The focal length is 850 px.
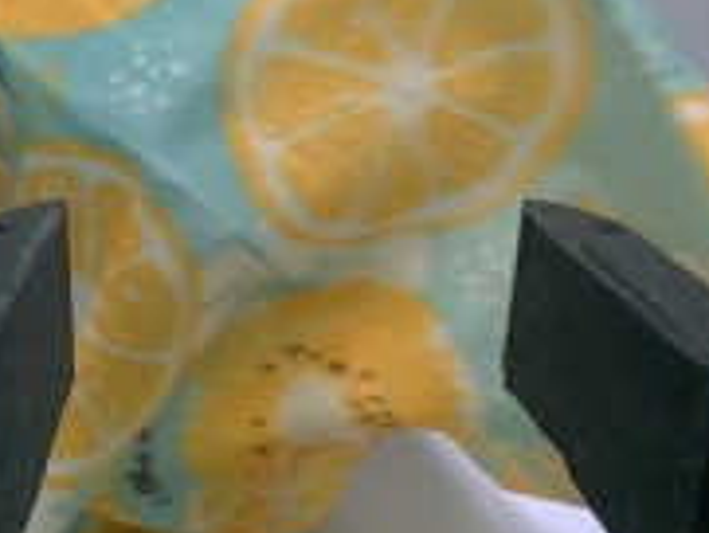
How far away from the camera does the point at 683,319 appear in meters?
0.081

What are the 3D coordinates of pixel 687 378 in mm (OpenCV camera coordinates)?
(28, 9, 78)

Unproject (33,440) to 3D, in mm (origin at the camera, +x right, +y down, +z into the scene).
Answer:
(-33, 18, 85)

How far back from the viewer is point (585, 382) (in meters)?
0.093

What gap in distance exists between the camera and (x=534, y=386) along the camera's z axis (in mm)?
107

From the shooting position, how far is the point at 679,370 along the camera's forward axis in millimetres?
78

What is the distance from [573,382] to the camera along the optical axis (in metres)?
0.096

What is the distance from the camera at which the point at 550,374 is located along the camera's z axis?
0.101 m

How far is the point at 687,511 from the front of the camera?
0.080m

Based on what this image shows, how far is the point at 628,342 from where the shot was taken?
85mm

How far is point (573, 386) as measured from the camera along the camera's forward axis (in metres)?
0.096
